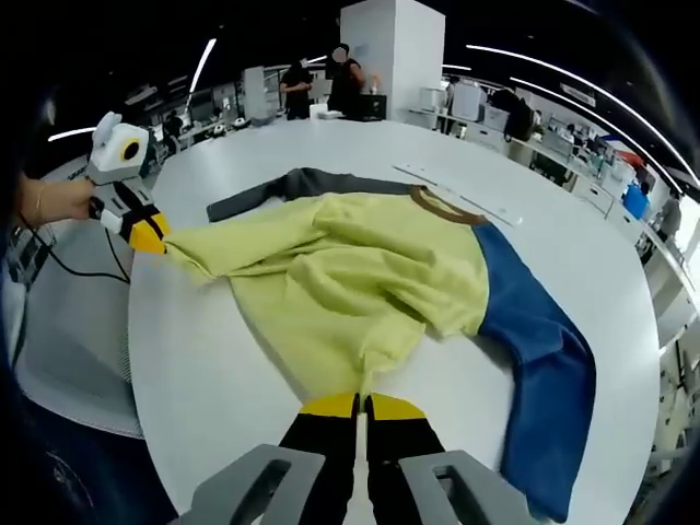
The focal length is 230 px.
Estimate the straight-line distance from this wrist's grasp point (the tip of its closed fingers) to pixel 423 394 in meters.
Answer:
0.057

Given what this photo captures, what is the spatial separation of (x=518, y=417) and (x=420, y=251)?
0.185 meters

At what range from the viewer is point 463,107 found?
5.341 feet

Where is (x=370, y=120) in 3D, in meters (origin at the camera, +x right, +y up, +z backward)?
(0.058, 0.868, -1.002)

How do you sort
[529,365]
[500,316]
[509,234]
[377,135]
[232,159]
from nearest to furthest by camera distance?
[529,365], [500,316], [509,234], [232,159], [377,135]

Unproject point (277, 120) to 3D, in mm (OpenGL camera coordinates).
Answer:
(-569, 1139, -1236)

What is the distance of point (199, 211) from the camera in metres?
0.361

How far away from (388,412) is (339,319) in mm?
106

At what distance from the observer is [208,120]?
3415 mm

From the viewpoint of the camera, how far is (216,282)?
0.769 ft

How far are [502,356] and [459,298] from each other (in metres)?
0.072

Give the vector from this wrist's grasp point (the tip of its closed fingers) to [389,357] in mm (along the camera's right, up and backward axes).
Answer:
(11, 2, -38)

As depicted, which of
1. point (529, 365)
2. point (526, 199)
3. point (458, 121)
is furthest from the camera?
point (458, 121)

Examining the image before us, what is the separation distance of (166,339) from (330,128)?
100.9cm

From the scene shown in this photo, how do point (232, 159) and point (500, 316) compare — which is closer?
point (500, 316)

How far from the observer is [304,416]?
8.1 centimetres

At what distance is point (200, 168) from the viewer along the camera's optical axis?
0.582 metres

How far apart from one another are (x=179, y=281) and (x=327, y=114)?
4.154ft

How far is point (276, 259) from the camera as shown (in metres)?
0.247

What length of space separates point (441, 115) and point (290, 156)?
2160mm

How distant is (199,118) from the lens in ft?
10.767

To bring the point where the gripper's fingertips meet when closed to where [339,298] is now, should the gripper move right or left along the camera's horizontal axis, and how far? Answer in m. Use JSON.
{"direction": "left", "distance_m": 0.028}

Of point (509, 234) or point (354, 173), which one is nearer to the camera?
point (509, 234)

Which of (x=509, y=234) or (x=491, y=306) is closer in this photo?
(x=491, y=306)

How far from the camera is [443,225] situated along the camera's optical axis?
30.8 centimetres

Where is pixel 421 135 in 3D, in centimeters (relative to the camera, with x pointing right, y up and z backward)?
(25.8, 62.0, -78.8)

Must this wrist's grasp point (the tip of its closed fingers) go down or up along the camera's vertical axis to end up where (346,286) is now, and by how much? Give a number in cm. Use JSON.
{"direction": "up", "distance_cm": 5.4}
